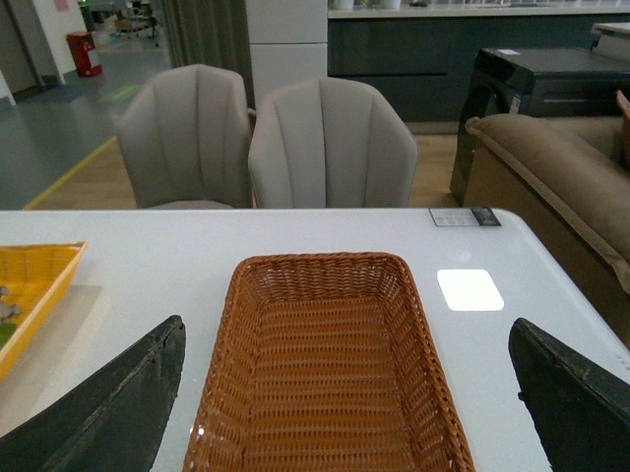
farther from lens, point (543, 326) or point (298, 206): point (298, 206)
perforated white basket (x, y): no perforated white basket in this image
